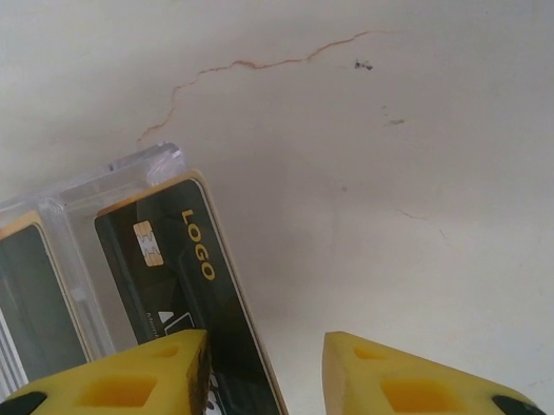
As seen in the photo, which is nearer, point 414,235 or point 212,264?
point 212,264

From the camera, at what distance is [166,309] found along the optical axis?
105 mm

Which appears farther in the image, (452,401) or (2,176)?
(2,176)

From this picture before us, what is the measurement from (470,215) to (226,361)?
4.23 inches

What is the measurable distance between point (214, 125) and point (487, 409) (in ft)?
0.384

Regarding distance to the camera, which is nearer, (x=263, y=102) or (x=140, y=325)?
(x=140, y=325)

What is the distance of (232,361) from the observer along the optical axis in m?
0.099

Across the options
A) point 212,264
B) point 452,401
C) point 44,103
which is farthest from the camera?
point 44,103

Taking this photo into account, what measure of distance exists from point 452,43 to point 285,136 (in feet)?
0.230

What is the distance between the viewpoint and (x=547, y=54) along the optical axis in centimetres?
15.5

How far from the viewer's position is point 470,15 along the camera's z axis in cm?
15.2

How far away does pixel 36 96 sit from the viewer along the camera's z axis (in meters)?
0.142

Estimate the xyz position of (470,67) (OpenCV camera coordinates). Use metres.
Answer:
(0.071, -0.051, 0.153)

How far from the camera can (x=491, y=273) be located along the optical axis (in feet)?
0.521

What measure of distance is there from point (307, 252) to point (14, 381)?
116 millimetres

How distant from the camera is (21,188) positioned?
0.144m

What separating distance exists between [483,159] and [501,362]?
0.256 feet

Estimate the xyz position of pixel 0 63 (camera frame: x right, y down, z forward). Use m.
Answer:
(-0.098, -0.051, 0.141)

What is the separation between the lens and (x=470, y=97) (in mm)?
154

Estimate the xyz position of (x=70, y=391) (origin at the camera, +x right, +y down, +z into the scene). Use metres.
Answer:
(-0.033, 0.029, 0.064)

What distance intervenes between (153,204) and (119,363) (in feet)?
0.136

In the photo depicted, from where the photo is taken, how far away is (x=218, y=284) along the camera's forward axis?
0.097 meters

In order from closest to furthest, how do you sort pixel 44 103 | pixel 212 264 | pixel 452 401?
pixel 452 401
pixel 212 264
pixel 44 103
